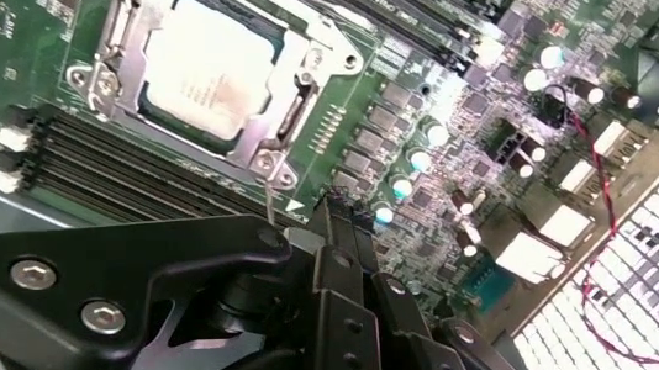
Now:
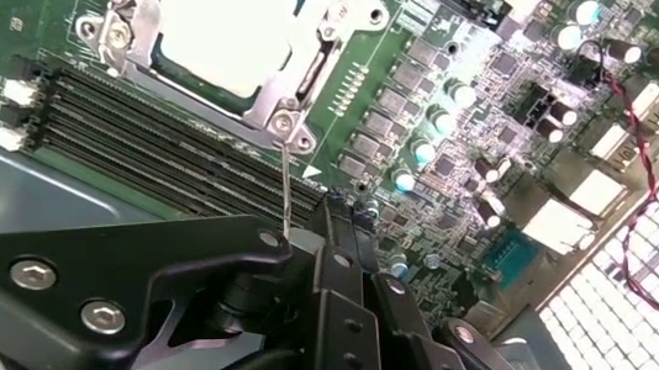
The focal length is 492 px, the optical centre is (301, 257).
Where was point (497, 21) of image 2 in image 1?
[465, 67]
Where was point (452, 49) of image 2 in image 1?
[425, 91]
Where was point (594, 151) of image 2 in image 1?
[563, 184]
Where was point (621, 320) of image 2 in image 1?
[586, 350]
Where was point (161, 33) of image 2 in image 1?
[146, 82]
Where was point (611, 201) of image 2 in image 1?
[580, 233]
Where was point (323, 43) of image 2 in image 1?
[301, 87]
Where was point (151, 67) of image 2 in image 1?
[138, 112]
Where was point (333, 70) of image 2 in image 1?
[312, 112]
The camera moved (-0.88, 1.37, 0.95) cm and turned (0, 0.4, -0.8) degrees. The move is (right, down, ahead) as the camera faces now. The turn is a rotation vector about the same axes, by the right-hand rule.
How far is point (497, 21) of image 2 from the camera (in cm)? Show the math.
Match in image 1: (465, 67)
Lens distortion: small
Corrected for the turn = (465, 67) rotated by (0, -0.4, 0.8) degrees = (464, 70)
Disparity in y = 70 - 21 = 49 px
Pixels from centre = 70 - 257 = -187 px
Depth = (focal length * move down - pixels from centre * move ahead) / disparity = (492 * 1.37 - (-187) * 0.95) / 49 = (674.04 - (-177.65)) / 49 = 851.69 / 49 = 17.4 cm
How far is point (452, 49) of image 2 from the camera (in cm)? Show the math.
Match in image 1: (425, 91)
Lens distortion: small
Corrected for the turn = (425, 91) rotated by (0, -0.4, 0.8) degrees = (424, 93)
Disparity in y = 93 - 49 = 44 px
Pixels from centre = 93 - 257 = -164 px
Depth = (focal length * move down - pixels from centre * move ahead) / disparity = (492 * 1.37 - (-164) * 0.95) / 44 = (674.04 - (-155.8)) / 44 = 829.84 / 44 = 18.9 cm
